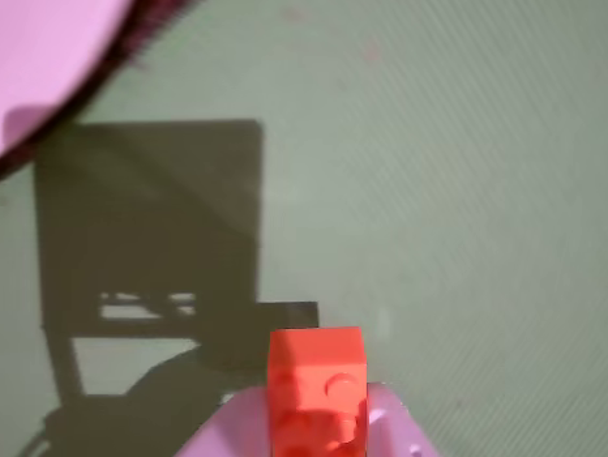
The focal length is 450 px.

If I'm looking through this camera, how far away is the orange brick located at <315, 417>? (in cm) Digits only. 10.0
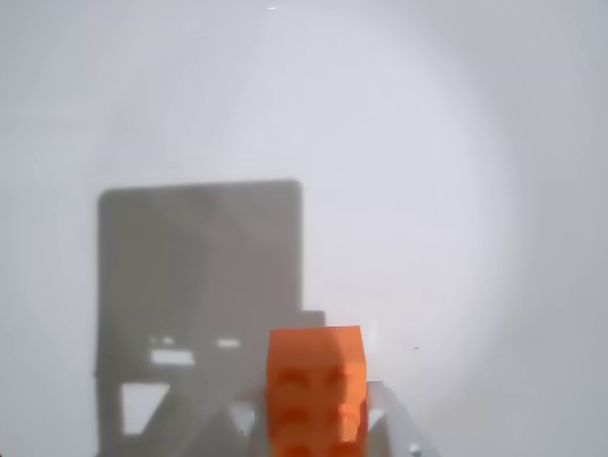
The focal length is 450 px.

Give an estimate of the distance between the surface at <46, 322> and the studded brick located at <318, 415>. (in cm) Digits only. 9.2
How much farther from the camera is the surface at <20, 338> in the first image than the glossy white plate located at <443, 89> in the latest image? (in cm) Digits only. 2.1
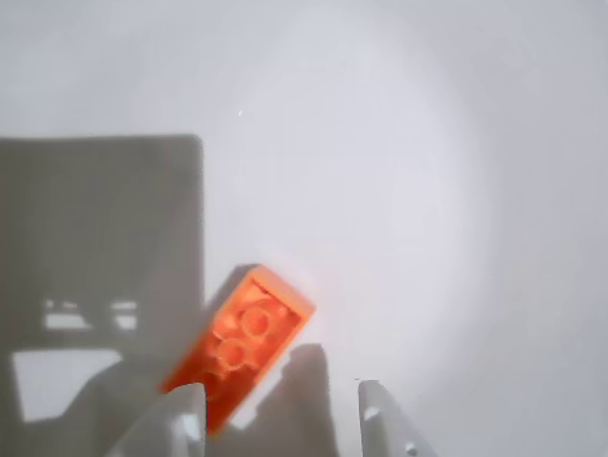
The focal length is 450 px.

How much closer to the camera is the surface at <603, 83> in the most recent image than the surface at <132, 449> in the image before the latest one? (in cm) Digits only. 2.6
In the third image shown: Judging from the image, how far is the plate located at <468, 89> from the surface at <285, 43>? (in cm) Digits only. 5.3
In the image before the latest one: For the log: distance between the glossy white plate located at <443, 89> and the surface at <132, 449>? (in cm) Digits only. 13.4
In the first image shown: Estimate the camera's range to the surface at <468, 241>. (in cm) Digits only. 12.1
